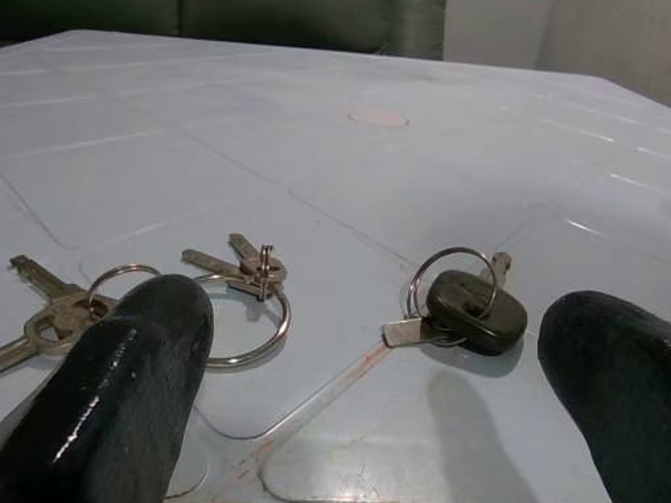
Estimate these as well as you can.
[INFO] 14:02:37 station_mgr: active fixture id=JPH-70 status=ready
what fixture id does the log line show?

The log shows fixture id JPH-70.

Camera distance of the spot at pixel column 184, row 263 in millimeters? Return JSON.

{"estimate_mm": 201}

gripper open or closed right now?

It's open, with a wide gap between the two fingers.

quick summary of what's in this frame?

Several keys on metal rings lie on a white, slightly stained surface, with two dark gripper fingers in the foreground and something dark green at the back.

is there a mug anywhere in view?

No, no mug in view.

